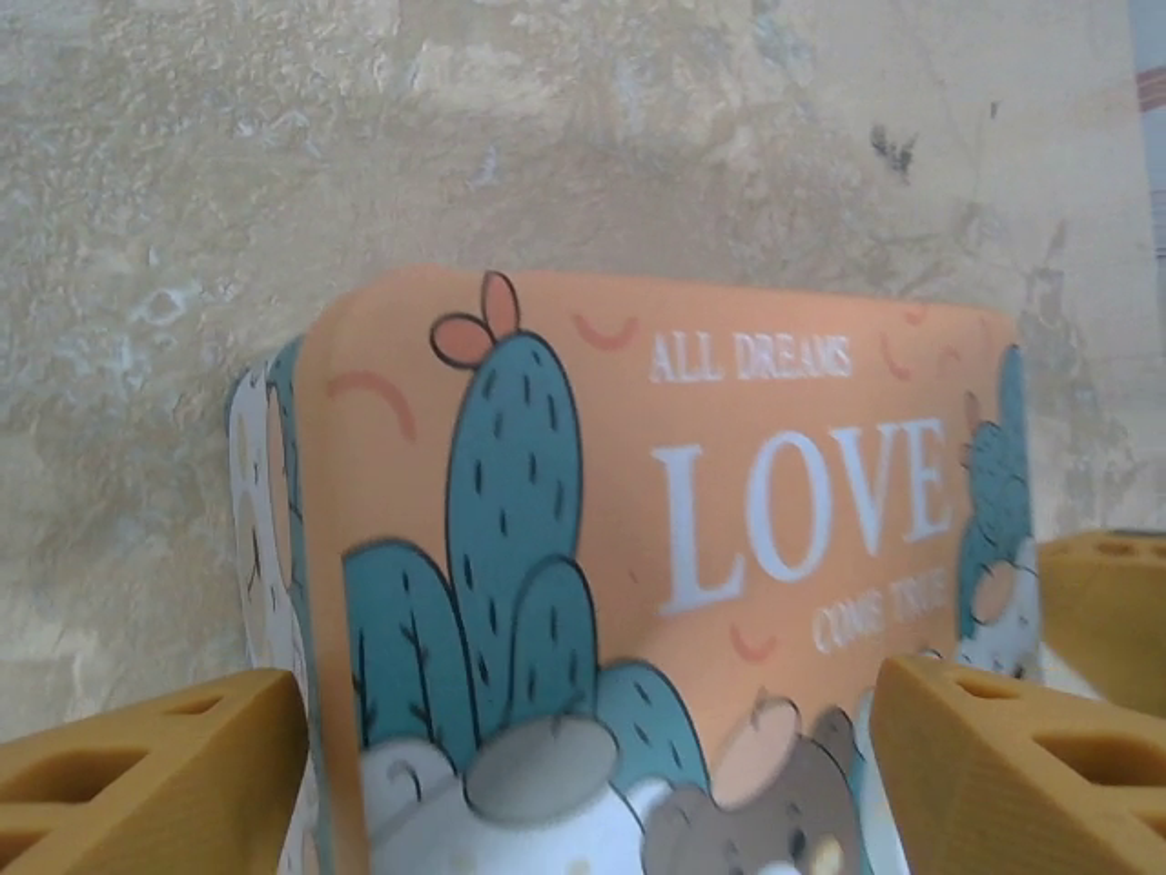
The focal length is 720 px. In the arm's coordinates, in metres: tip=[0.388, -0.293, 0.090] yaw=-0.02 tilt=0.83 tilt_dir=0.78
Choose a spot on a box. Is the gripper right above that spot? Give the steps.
Box: pixel (593, 542)
Where the gripper would land: (580, 698)
Gap right in the picture ≈ 0.002 m
Gap up in the picture ≈ 0.021 m
Picture right, in the arm's axes = (cos(yaw), sin(yaw)) = (cos(-0.02), sin(-0.02)) = (1.000, -0.020)
Picture up, in the arm's axes = (-sin(yaw), cos(yaw)) = (0.020, 1.000)
Move = gap right · picture right + gap up · picture up = 0.002 · (1.000, -0.020) + 0.021 · (0.020, 1.000) = (0.002, 0.021) m
New position = tip + move = (0.388, -0.293) + (0.002, 0.021) = (0.390, -0.272) m
Length of the move = √(0.002² + 0.021²) = 0.021 m
Lined up (within 0.02 m)? 0.021 ≥ 0.02, so no
